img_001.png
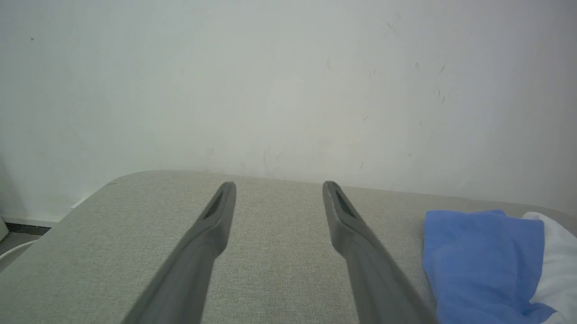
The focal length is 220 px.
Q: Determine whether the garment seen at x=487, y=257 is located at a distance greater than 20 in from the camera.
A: No
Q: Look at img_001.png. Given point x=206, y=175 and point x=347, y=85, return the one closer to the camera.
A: Point x=206, y=175
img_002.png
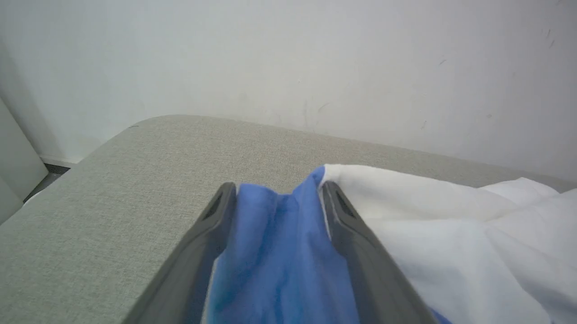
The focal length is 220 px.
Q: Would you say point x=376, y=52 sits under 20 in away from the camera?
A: Yes
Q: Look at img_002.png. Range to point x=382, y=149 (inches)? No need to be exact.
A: 14 in
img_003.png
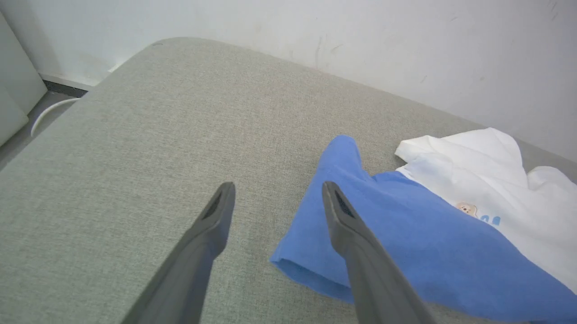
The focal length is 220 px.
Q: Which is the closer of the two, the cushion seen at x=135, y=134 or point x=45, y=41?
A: The cushion seen at x=135, y=134
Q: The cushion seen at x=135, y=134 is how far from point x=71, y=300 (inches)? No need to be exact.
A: 6 in
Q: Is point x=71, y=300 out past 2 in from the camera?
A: Yes
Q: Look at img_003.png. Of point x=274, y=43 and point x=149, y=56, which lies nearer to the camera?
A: Point x=149, y=56
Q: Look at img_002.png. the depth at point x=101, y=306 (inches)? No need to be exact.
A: 6 in
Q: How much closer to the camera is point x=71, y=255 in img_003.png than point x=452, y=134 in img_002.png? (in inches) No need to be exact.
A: 14 in
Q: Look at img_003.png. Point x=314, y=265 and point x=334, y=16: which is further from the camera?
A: Point x=334, y=16
